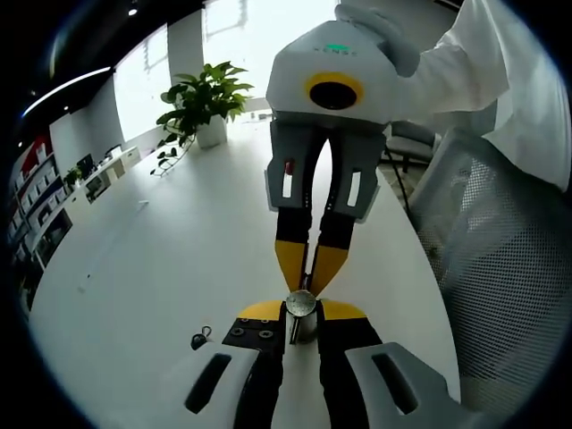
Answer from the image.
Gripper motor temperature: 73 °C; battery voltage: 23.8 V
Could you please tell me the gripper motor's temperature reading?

It is 73 °C.

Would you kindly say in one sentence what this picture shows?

Two grippers with yellow-tipped jaws meet around a small round metallic object above a white table.

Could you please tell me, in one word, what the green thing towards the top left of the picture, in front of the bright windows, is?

Plant

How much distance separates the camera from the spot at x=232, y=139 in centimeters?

71.7 centimeters.

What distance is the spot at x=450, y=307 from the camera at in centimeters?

16.6 centimeters.

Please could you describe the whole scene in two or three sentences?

A fisheye view looks along a white table in a bright indoor room with large windows and shelves in the background. A hand-held gripper reaches in from above and meets the jaws of the gripper at the bottom, with a small metallic object between them. A grey mesh chair stands to the right of the table.

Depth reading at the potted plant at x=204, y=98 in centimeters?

53.4 centimeters.

